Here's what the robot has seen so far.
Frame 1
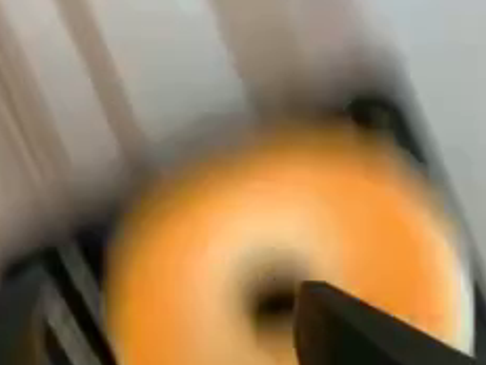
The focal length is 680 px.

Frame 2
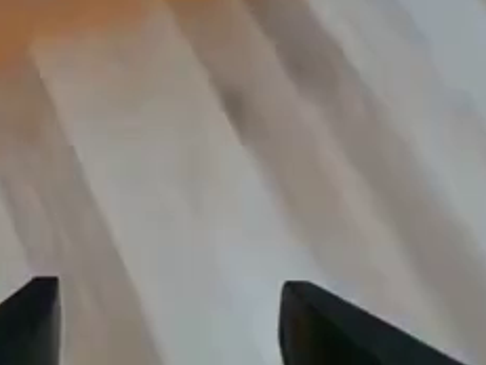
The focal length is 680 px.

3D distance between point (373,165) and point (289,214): 6 cm.
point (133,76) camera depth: 39 cm.
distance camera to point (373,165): 39 cm.
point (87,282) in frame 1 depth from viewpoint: 23 cm.
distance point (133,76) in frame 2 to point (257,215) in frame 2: 11 cm.
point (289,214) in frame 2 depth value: 38 cm.
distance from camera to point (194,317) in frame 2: 35 cm.
